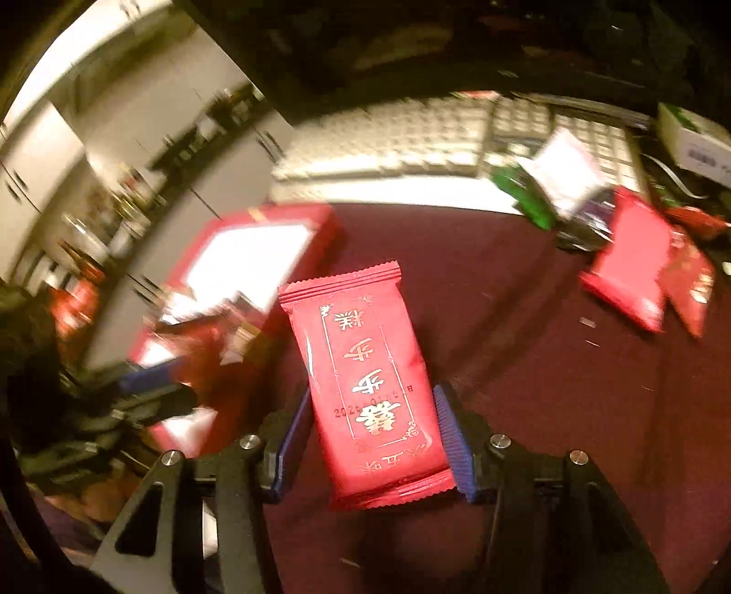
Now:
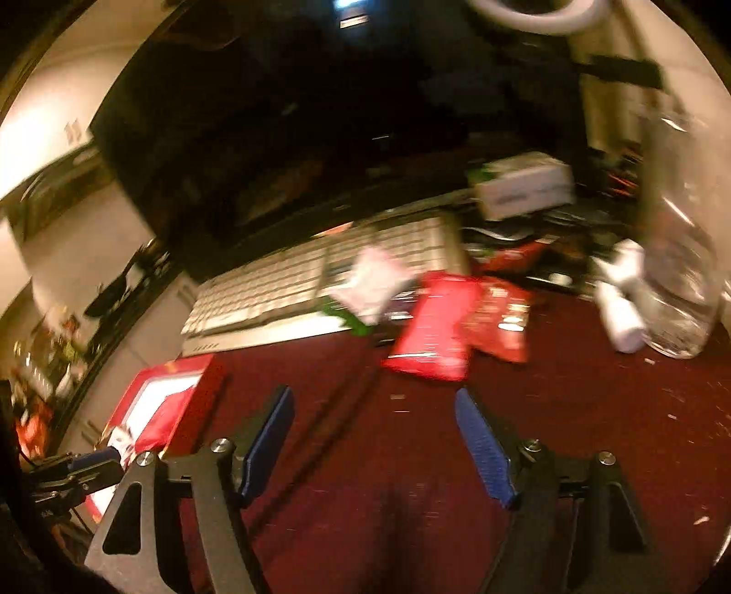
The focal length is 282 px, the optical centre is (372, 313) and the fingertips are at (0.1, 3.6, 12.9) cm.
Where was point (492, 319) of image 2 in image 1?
[687, 280]
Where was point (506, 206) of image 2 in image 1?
[697, 163]
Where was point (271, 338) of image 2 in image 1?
[412, 198]
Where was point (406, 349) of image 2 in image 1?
[605, 270]
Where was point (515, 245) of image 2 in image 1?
[693, 204]
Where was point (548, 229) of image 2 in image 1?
[715, 206]
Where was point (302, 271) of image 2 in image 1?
[456, 128]
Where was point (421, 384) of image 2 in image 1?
[611, 316]
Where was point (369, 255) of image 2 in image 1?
[563, 137]
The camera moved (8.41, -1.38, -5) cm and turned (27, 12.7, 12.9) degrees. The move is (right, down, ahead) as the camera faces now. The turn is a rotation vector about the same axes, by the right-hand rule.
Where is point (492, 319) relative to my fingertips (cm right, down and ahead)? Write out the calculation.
Match in image 1: (687, 280)
Lens distortion: too large to triangulate
Depth by eye ≈ 18.9 cm
Right of the camera ≈ 8.6 cm
Down from the camera ≈ 0.4 cm
From the fingertips = (right, down, depth) − fingertips = (8.6, 0.4, 18.9) − (0.1, 3.6, 12.9) = (8.5, -3.2, 6.0) cm
If I closed now, would that point be between the fingertips? no
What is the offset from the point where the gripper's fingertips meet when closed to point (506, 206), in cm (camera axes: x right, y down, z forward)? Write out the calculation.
Match in image 1: (697, 163)
Lens distortion: too large to triangulate
Depth by eye ≈ 24.6 cm
Right of the camera ≈ 13.6 cm
Down from the camera ≈ -10.8 cm
From the fingertips = (right, down, depth) − fingertips = (13.6, -10.8, 24.6) − (0.1, 3.6, 12.9) = (13.5, -14.4, 11.7) cm
If I closed now, would that point be between the fingertips? no
